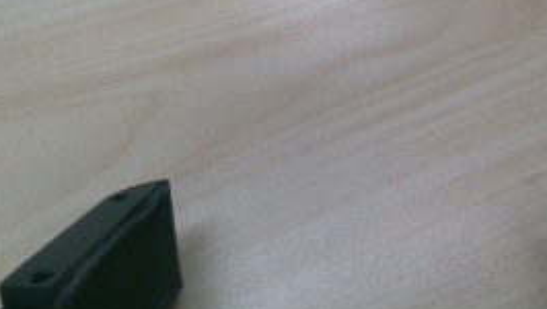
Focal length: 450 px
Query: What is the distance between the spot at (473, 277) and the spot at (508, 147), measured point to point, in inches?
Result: 1.9 in
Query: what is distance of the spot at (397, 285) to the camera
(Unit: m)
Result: 0.123 m
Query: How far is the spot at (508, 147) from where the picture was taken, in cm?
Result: 14.2 cm
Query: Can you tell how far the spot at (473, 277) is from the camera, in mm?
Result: 121 mm
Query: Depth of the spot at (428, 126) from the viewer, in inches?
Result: 5.9 in
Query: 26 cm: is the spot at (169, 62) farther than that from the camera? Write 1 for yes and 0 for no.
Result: 0
